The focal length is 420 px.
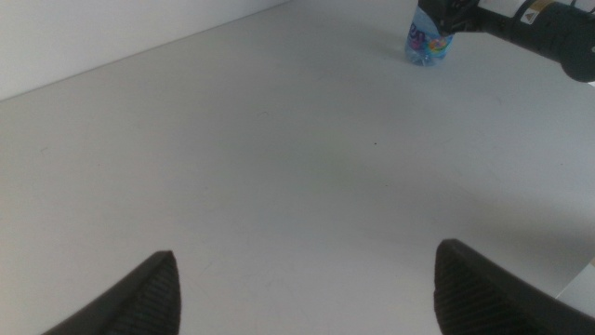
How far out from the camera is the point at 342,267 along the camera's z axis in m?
0.440

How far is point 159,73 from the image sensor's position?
636 mm

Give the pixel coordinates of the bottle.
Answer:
(428, 42)

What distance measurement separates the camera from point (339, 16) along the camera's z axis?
75.8cm

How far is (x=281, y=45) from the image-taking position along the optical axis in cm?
69.5

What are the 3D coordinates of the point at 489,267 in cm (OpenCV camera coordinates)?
(4.4, 2.3, 9.8)

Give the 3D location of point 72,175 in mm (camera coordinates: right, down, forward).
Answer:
(-267, 9, 503)

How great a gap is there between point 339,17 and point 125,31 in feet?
1.182

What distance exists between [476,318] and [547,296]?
17 millimetres

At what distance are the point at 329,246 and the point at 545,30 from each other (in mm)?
327

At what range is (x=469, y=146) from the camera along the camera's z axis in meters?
0.560

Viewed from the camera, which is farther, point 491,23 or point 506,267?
point 491,23

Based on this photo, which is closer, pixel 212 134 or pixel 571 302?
pixel 571 302

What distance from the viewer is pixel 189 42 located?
691 mm

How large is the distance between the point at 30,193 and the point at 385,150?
16.89 inches

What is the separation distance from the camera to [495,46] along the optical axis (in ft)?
2.341

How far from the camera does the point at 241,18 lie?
740 mm

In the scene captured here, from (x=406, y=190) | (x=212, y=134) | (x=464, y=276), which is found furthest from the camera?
(x=212, y=134)
